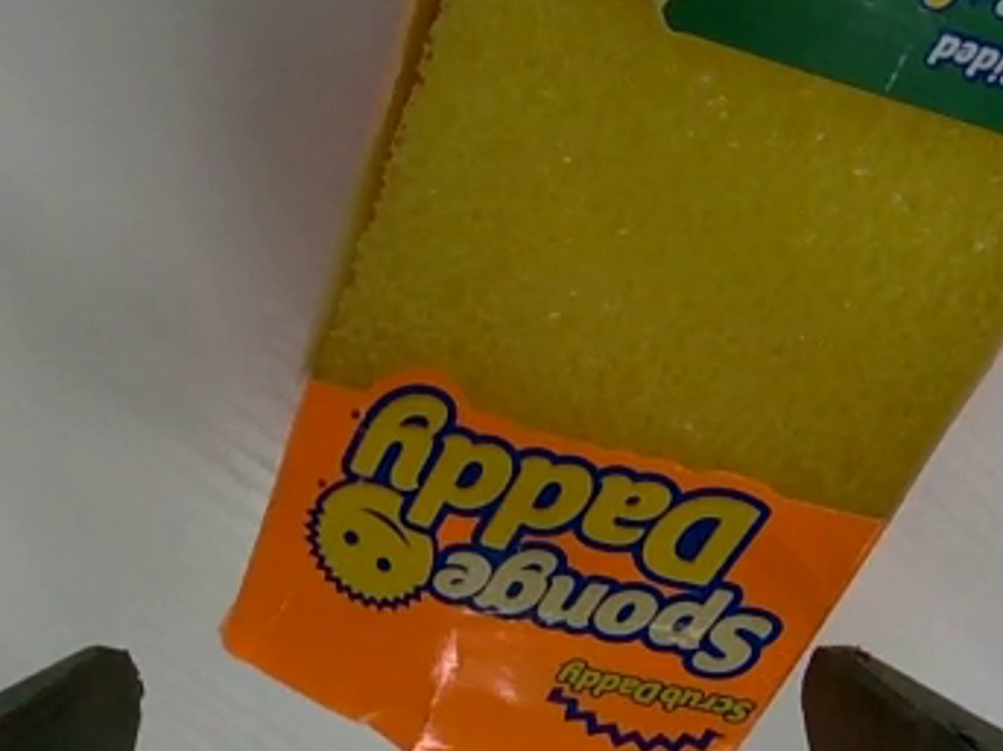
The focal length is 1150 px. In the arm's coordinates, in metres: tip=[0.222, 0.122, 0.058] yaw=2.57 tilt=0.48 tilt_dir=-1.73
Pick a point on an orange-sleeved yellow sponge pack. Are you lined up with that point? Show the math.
Orange-sleeved yellow sponge pack: pixel (764, 112)
Where the gripper would land: (465, 664)
Offset right in the picture ≈ 0.031 m
Offset up in the picture ≈ 0.070 m
Picture right, in the arm's axes = (cos(yaw), sin(yaw)) = (cos(2.57), sin(2.57)) = (-0.841, 0.541)
Picture up, in the arm's axes = (-sin(yaw), cos(yaw)) = (-0.541, -0.841)
Move = offset right * picture right + offset up * picture up = 0.031 * (-0.841, 0.541) + 0.070 * (-0.541, -0.841) = (-0.064, -0.042) m
Target = tip + move = (0.222, 0.122) + (-0.064, -0.042) = (0.158, 0.080) m
Length of the move = sqrt((-0.064)^2 + (-0.042)^2) = 0.077 m
Lined up (within 0.02 m)? 0.077 >= 0.02, so no
